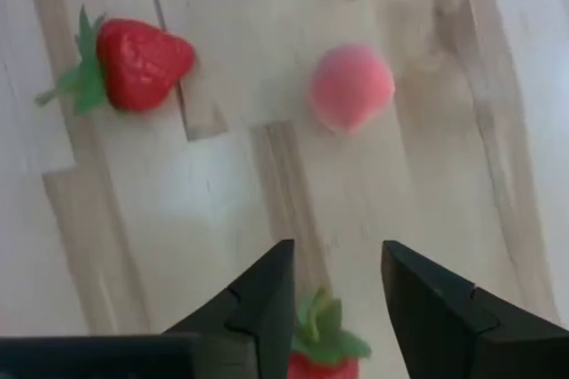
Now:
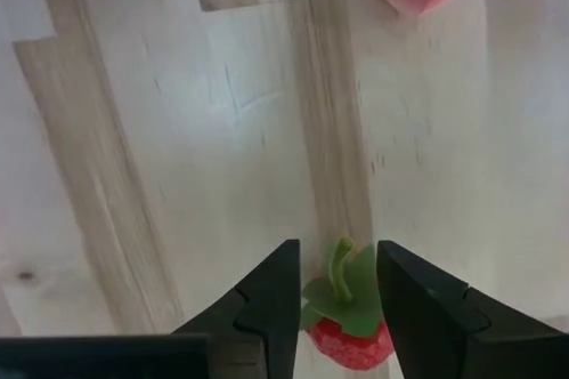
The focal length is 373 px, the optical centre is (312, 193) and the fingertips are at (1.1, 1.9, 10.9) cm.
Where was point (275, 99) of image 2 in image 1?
[245, 200]
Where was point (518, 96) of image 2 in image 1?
[434, 183]
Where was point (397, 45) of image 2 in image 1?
[336, 153]
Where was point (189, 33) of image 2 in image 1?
[178, 158]
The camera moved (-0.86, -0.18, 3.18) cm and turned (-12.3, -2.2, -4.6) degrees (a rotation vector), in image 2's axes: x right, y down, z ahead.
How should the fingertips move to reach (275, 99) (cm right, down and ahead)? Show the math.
In image 1: (245, 200)
Lens distortion: small
Without the rotation = (245, 200) rotated by (12.3, 2.2, 4.6) degrees = (261, 114)
Shift in y = 114 - 99 = 15 px
Pixels from centre = 114 - 193 = -79 px
Depth = (focal length * move down - pixels from centre * move ahead) / shift = (373 * (-0.18) - (-79) * 3.18) / 15 = (-67.14 - (-251.22)) / 15 = 184.08 / 15 = 12.3 cm
Right of the camera = (x - centre x) * depth / focal length = (275 - 312) * 12.3 / 373 = -1.2 cm
Down from the camera = (y - centre y) * depth / focal length = (99 - 193) * 12.3 / 373 = -3.1 cm
Offset = (right, down, depth) - fingertips = (-1.2, -3.1, 12.3) - (1.1, 1.9, 10.9) = (-2.3, -5.0, 1.4) cm
Between the fingers? no
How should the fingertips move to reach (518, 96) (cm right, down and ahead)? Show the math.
In image 1: (434, 183)
Lens distortion: small
Without the rotation = (434, 183) rotated by (12.3, 2.2, 4.6) degrees = (457, 112)
Shift in x = 457 - 518 = -61 px
Pixels from centre = 457 - 312 = 145 px
Depth = (focal length * move right - pixels from centre * move ahead) / shift = (373 * (-0.86) - 145 * 3.18) / (-61) = (-320.78 - 461.1) / (-61) = -781.88 / (-61) = 12.8 cm
Right of the camera = (x - centre x) * depth / focal length = (518 - 312) * 12.8 / 373 = 7.1 cm
Down from the camera = (y - centre y) * depth / focal length = (96 - 193) * 12.8 / 373 = -3.3 cm
Offset = (right, down, depth) - fingertips = (7.1, -3.3, 12.8) - (1.1, 1.9, 10.9) = (6.0, -5.2, 1.9) cm
Between the fingers? no
